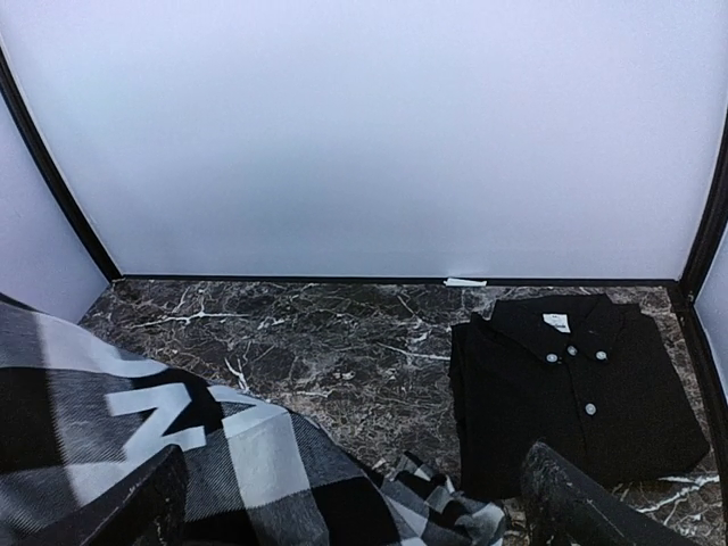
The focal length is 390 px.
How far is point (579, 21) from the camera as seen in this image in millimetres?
312

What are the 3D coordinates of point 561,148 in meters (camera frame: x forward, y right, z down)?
(0.417, 0.256, -0.154)

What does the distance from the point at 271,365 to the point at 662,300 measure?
565mm

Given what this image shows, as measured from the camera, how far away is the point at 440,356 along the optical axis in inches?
18.47

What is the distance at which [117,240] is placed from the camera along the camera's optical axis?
77.6cm

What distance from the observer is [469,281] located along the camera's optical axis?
1.887 feet

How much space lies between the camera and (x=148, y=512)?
7.1cm

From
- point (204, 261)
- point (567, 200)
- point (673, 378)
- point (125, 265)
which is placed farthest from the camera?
point (125, 265)

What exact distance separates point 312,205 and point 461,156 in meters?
0.232

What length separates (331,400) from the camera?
1.493 feet

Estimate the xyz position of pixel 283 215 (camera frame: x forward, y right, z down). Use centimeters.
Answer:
(60.5, -11.0, -9.2)

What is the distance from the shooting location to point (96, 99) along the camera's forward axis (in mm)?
532

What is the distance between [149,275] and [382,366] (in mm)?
616

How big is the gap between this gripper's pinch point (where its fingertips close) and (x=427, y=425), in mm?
339

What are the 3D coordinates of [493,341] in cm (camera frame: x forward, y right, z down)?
(41.9, 15.8, 7.7)

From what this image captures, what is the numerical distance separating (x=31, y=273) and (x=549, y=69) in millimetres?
990

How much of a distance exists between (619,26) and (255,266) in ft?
2.206

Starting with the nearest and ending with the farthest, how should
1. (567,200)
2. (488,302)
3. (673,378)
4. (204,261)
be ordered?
(673,378), (567,200), (488,302), (204,261)

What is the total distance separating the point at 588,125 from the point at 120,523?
0.518 m

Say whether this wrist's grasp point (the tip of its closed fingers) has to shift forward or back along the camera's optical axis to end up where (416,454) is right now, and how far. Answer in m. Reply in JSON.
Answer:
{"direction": "forward", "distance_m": 0.284}

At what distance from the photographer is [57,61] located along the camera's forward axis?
1.608ft

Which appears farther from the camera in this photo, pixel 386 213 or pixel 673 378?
pixel 386 213

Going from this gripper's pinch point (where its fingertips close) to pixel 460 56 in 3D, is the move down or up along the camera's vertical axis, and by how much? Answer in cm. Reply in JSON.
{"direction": "up", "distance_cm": 29.8}

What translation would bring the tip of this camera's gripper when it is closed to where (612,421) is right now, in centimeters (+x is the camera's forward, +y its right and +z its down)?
(21.5, 25.6, 9.4)

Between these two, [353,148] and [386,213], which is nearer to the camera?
[353,148]

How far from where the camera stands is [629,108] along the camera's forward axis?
13.91 inches

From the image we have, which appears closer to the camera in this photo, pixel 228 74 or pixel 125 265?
pixel 228 74
